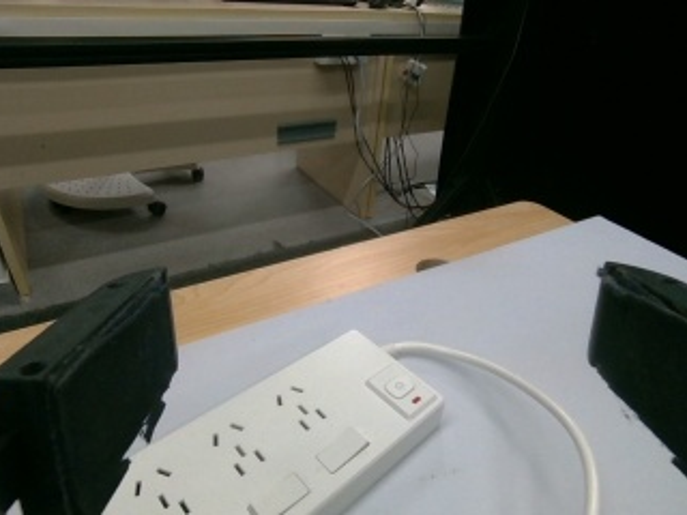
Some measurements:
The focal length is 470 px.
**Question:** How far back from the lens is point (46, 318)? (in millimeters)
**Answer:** 1248

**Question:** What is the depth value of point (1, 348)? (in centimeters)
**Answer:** 36

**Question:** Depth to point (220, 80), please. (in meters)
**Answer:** 1.29

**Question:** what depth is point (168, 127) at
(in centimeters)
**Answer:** 129

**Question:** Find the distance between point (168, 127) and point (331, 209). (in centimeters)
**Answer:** 77

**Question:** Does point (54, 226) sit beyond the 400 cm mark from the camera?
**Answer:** no

